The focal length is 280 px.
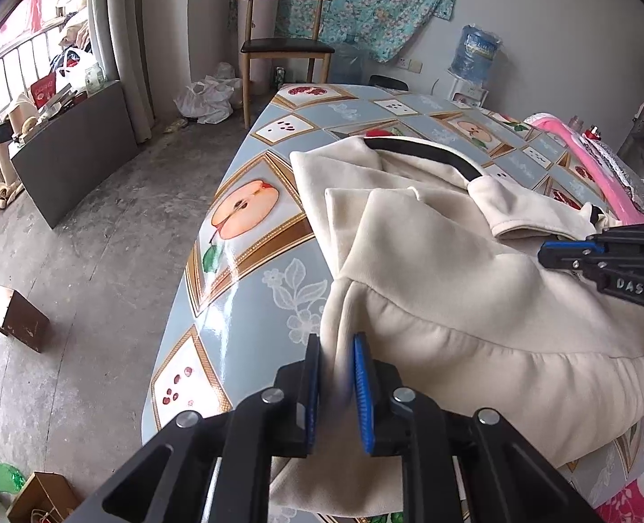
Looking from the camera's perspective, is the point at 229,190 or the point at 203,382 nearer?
the point at 203,382

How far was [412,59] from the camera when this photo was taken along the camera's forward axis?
1.415 metres

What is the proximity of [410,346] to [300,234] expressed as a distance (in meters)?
0.113

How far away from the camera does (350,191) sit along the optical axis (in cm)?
19.3

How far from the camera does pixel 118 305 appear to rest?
621 mm

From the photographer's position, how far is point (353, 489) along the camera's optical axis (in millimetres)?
92

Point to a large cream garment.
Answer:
[465, 298]

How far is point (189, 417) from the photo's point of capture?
2.48 inches

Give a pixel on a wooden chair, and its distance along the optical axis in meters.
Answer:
(285, 46), 0.932 meters

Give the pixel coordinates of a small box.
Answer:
[11,315]

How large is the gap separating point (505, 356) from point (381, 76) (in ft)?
5.899

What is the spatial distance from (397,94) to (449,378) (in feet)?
1.598

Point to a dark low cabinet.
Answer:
(75,153)

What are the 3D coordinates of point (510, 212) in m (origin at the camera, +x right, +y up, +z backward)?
(0.163, 0.045, -0.197)

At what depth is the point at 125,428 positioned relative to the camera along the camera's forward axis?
44.2cm

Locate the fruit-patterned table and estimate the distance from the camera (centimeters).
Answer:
(250,298), 16.9 centimeters

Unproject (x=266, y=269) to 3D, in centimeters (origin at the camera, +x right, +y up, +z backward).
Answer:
(-3.7, -0.5, -18.1)

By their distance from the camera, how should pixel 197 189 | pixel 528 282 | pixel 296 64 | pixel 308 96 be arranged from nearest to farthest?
pixel 528 282, pixel 308 96, pixel 197 189, pixel 296 64

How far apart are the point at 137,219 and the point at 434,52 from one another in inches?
76.06

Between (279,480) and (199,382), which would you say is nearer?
(279,480)

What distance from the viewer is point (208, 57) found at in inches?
44.12

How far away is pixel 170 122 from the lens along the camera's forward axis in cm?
121.4

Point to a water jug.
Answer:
(474, 55)
